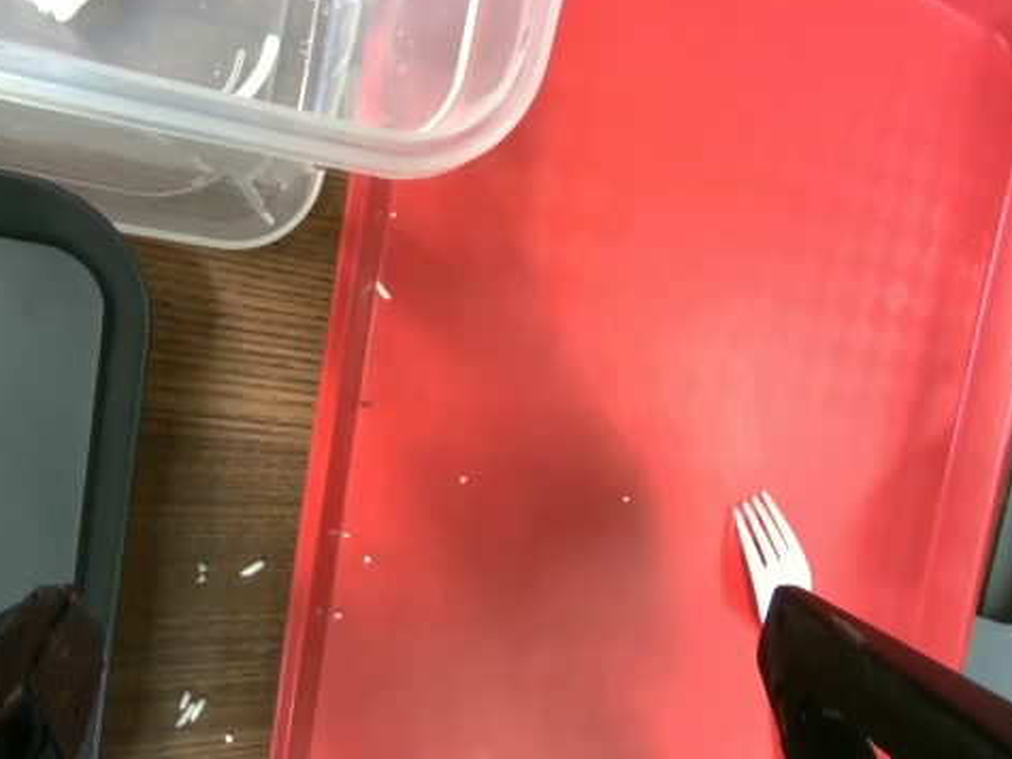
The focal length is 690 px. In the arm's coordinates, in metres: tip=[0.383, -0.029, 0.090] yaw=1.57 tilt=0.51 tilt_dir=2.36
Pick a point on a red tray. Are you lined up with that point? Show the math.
Red tray: at (708, 312)
Going straight down, the gripper lands at: (289, 463)
Gap right in the image: about 0.142 m
Gap up in the image: about 0.043 m
Image right, in the arm's axes = (cos(yaw), sin(yaw)) = (cos(1.57), sin(1.57)) = (0.001, 1.000)
Image up, in the arm's axes = (-sin(yaw), cos(yaw)) = (-1.000, 0.001)
Move = gap right * image right + gap up * image up = 0.142 * (0.001, 1.000) + 0.043 * (-1.000, 0.001) = (-0.043, 0.142) m
Target = tip + move = (0.383, -0.029) + (-0.043, 0.142) = (0.340, 0.113) m
Distance to move = sqrt((-0.043)^2 + 0.142^2) = 0.148 m
Lined up (within 0.02 m)? 0.148 >= 0.02, so no
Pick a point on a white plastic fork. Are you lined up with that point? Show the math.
White plastic fork: at (774, 555)
Going straight down, the gripper lands at: (289, 463)
Gap right in the image: about 0.177 m
Gap up in the image: about -0.047 m
Image right, in the arm's axes = (cos(yaw), sin(yaw)) = (cos(1.57), sin(1.57)) = (0.001, 1.000)
Image up, in the arm's axes = (-sin(yaw), cos(yaw)) = (-1.000, 0.001)
Move = gap right * image right + gap up * image up = 0.177 * (0.001, 1.000) + (-0.047) * (-1.000, 0.001) = (0.047, 0.177) m
Target = tip + move = (0.383, -0.029) + (0.047, 0.177) = (0.430, 0.148) m
Distance to move = sqrt(0.047^2 + 0.177^2) = 0.183 m
Lined up (within 0.02 m)? 0.183 >= 0.02, so no
